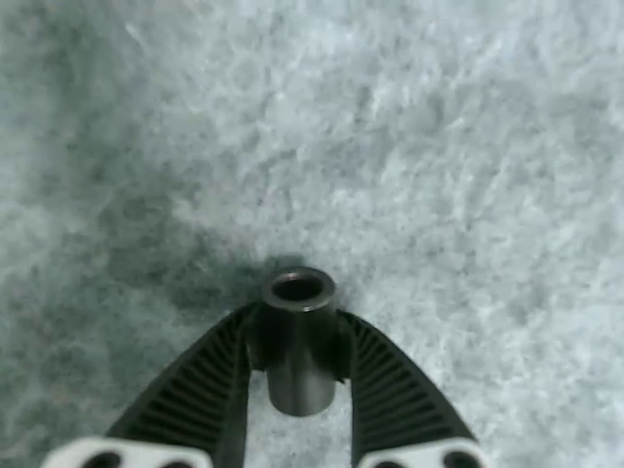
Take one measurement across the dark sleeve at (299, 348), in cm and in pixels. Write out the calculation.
Physical size ≈ 3.8 cm
Edges: (277, 275), (319, 411)
Apparent size = √((319 − 277)² + (411 − 275)²) = 142 px
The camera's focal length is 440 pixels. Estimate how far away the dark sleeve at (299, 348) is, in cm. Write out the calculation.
Distance from the camera = focal length × physical size / apparent size = 440 × 3.8 / 142 = 11.8 cm
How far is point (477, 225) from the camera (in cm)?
11.7
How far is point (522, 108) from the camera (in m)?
0.11
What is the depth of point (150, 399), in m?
0.09
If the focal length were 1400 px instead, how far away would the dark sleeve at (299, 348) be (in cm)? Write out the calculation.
Distance from the camera = focal length × physical size / apparent size = 1400 × 3.8 / 142 = 37.5 cm
